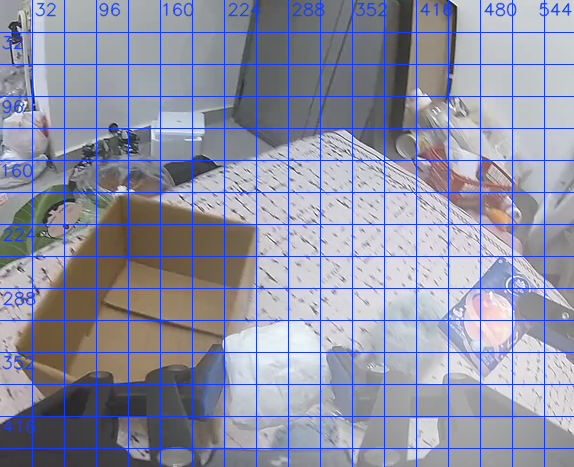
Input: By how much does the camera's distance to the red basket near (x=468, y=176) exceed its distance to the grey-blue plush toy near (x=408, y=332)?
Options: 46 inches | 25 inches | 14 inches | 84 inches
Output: 14 inches
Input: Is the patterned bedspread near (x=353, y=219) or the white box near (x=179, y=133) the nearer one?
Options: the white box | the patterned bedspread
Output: the patterned bedspread
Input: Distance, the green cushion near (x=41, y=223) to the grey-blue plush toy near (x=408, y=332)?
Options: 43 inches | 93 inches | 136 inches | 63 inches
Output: 43 inches
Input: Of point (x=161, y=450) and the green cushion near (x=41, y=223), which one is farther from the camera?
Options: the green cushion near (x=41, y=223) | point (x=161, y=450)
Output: the green cushion near (x=41, y=223)
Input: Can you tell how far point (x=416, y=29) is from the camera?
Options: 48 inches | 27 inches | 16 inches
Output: 27 inches
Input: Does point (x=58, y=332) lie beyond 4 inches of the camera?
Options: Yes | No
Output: Yes
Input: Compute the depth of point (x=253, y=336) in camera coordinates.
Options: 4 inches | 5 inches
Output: 5 inches
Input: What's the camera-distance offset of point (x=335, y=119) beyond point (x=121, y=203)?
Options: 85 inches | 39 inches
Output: 39 inches
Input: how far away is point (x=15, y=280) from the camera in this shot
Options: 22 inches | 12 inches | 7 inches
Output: 12 inches
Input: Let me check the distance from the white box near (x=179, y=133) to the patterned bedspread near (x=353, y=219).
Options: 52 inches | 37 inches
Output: 37 inches
